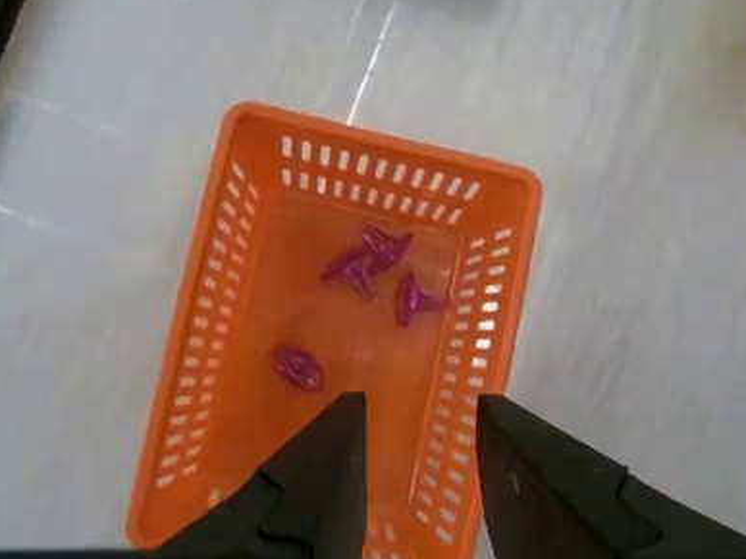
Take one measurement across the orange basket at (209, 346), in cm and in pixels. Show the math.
True span ≈ 11.2 cm
Opposite edges: (175, 319), (504, 390)
Span in pixels = sqrt((504 - 175)^2 + (390 - 319)^2) = 337 px
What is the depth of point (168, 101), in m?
0.27
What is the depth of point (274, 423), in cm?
25.9
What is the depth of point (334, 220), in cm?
26.4
